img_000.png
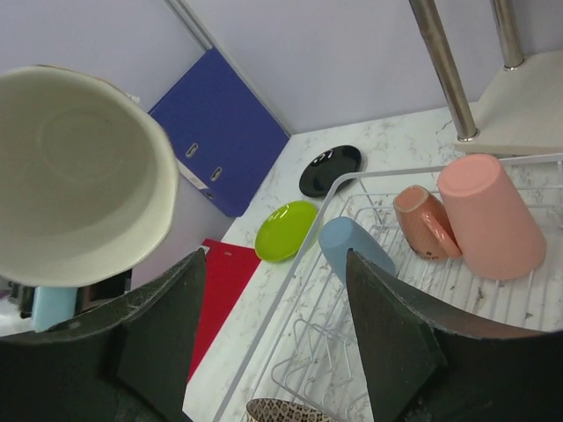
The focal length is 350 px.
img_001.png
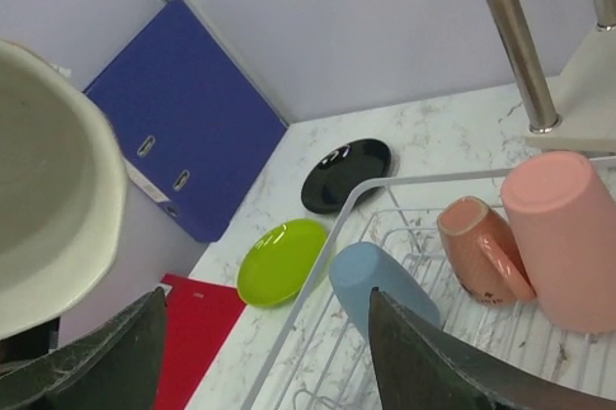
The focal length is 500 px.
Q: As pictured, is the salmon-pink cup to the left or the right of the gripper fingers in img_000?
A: right
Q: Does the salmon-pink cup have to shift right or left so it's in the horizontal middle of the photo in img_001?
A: left
